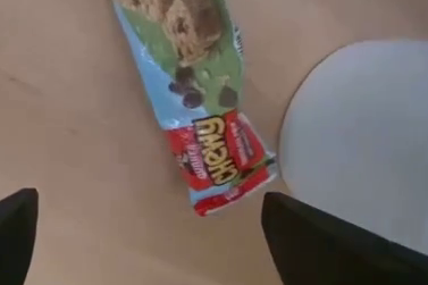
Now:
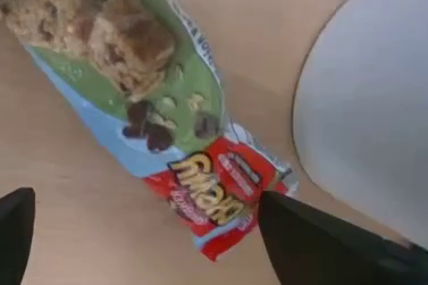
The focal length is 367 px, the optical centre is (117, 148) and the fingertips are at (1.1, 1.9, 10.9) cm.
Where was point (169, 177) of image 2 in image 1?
[189, 132]
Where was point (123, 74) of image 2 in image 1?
[182, 42]
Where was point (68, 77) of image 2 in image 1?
[141, 35]
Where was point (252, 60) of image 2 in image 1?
[264, 72]
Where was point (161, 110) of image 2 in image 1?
[199, 79]
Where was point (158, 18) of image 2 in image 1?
[217, 9]
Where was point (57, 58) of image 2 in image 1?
[138, 19]
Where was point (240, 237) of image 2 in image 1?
[226, 202]
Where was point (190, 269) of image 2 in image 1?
[176, 226]
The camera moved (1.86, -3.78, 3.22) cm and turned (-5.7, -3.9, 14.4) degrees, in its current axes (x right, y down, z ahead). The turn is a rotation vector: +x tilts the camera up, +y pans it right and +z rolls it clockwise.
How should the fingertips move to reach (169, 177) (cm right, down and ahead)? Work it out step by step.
Same point in image 1: (189, 132)
Lens distortion: small
Corrected for the turn = (189, 132) rotated by (5.7, 3.9, -14.4) degrees = (205, 74)
Shift in y = 74 − 177 = -103 px
Pixels from centre = 74 − 148 = -74 px
Depth = (focal length × move down − pixels from centre × move ahead) / shift = (367 × (-3.78) − (-74) × 3.22) / (-103) = (-1387.26 − (-238.28)) / (-103) = -1148.98 / (-103) = 11.2 cm
Right of the camera = (x − centre x) × depth / focal length = (169 − 117) × 11.2 / 367 = 1.6 cm
Down from the camera = (y − centre y) × depth / focal length = (177 − 148) × 11.2 / 367 = 0.9 cm
Offset = (right, down, depth) − fingertips = (1.6, 0.9, 11.2) − (1.1, 1.9, 10.9) = (0.5, -1.0, 0.3) cm
Would closing now pinch that exact spot? maybe
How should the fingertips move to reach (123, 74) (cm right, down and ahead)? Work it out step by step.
Same point in image 1: (182, 42)
Lens distortion: small
Corrected for the turn = (182, 42) rotated by (5.7, 3.9, -14.4) degrees = (176, -17)
Shift in y = -17 − 74 = -91 px
Pixels from centre = -17 − 148 = -165 px
Depth = (focal length × move down − pixels from centre × move ahead) / shift = (367 × (-3.78) − (-165) × 3.22) / (-91) = (-1387.26 − (-531.3)) / (-91) = -855.96 / (-91) = 9.4 cm
Right of the camera = (x − centre x) × depth / focal length = (123 − 117) × 9.4 / 367 = 0.2 cm
Down from the camera = (y − centre y) × depth / focal length = (74 − 148) × 9.4 / 367 = -1.9 cm
Offset = (right, down, depth) − fingertips = (0.2, -1.9, 9.4) − (1.1, 1.9, 10.9) = (-0.9, -3.8, -1.5) cm
Would closing now pinch that exact spot? no
